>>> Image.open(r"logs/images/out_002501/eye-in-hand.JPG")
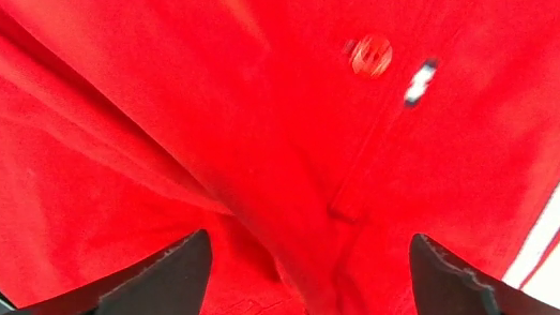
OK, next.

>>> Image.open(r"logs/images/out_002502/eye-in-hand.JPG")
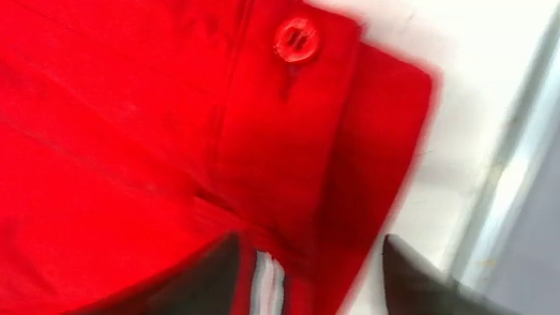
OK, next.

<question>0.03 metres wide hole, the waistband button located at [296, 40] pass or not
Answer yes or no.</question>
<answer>yes</answer>
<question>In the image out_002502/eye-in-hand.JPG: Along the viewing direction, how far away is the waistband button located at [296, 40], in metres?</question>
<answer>Maybe 0.159 metres.</answer>
